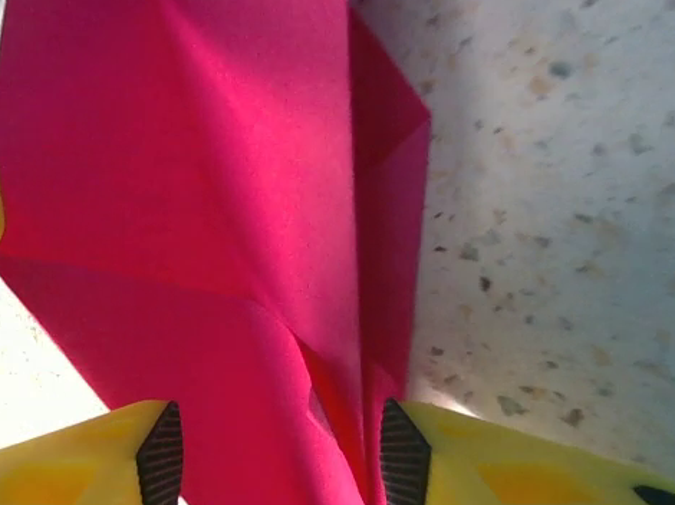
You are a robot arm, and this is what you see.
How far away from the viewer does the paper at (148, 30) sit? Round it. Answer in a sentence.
That's 12 cm.
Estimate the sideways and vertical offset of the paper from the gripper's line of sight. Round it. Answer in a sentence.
Adjust 3 cm left and 6 cm up.
